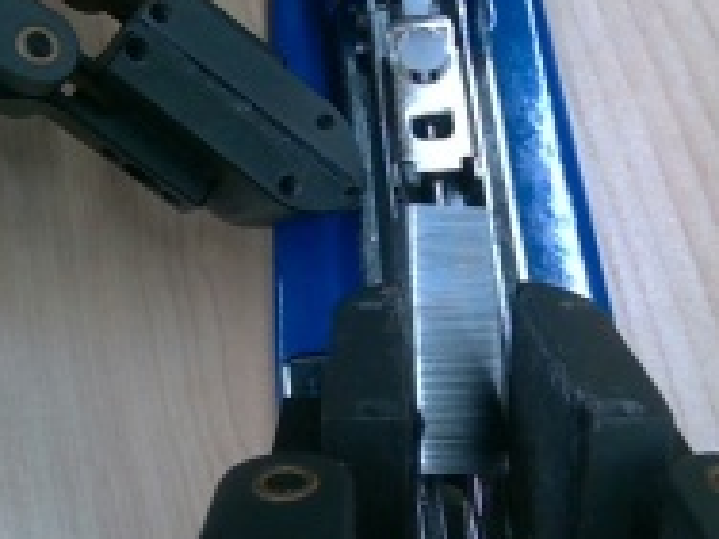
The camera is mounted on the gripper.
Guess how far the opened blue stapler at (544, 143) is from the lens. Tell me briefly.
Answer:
0.142 metres or so.
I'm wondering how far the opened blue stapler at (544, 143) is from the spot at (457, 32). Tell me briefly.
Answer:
0.026 metres or so.
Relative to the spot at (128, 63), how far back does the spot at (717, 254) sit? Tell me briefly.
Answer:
0.041 metres, approximately.
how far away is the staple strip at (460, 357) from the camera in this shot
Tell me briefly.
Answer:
I'd estimate 0.093 metres.
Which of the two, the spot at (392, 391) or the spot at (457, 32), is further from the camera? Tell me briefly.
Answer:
It's the spot at (457, 32).
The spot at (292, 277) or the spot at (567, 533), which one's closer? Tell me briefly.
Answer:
The nearer one is the spot at (567, 533).
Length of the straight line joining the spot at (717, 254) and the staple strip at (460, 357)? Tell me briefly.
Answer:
Roughly 0.078 metres.
